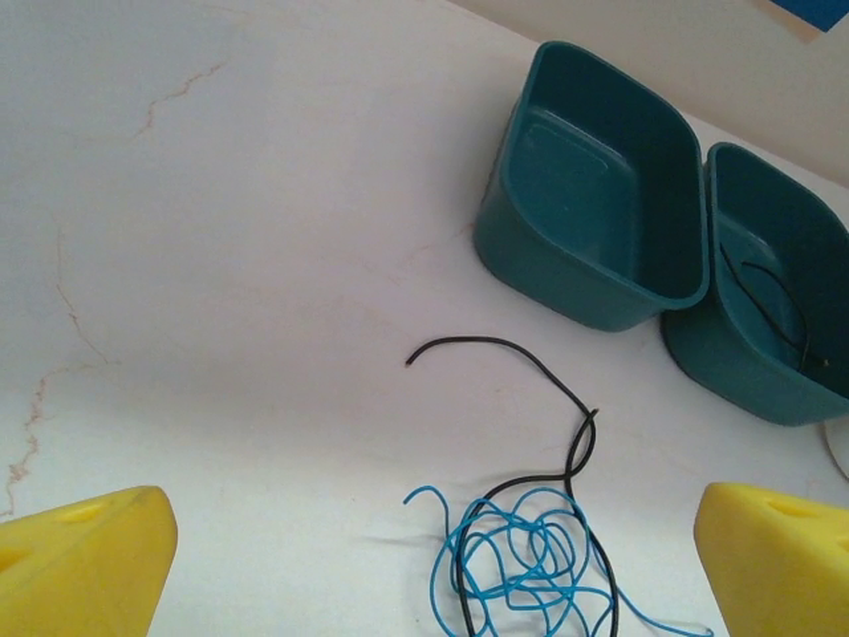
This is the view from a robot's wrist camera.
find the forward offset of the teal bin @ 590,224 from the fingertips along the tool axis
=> 0.355 metres or so.
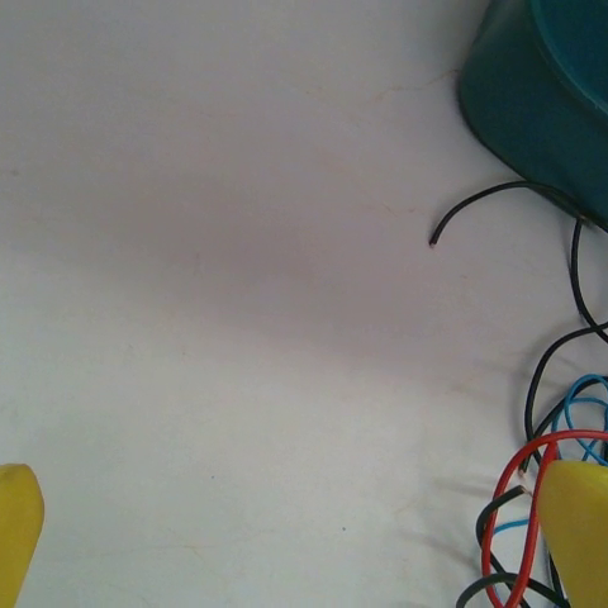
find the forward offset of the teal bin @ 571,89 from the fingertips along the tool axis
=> 0.168 metres or so.
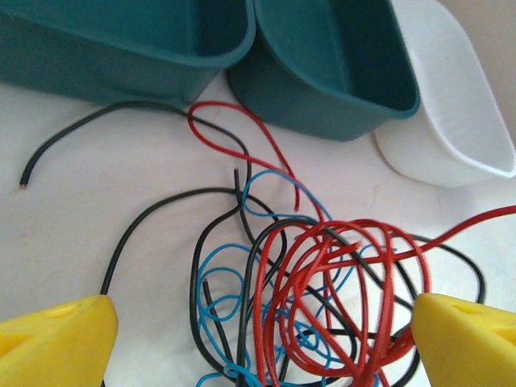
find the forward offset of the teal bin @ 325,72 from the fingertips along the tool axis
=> 0.273 metres or so.
